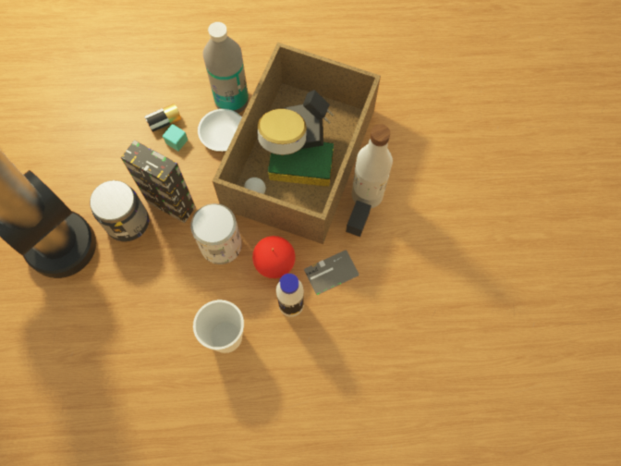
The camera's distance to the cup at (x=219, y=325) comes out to 110.5 centimetres.
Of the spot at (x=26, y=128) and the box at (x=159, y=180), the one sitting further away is the spot at (x=26, y=128).
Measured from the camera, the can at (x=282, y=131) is 110.9 centimetres away.
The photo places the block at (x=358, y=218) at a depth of 114.0 centimetres.
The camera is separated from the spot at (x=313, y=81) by 123.3 centimetres.
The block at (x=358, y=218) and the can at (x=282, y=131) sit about 20.3 centimetres from each other.
